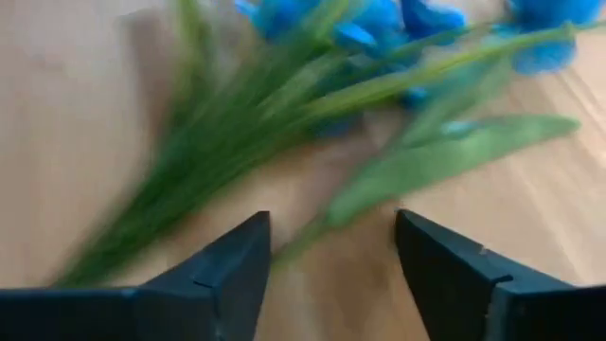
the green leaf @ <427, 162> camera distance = 10 cm
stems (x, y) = <194, 170>
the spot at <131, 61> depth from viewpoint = 13 cm
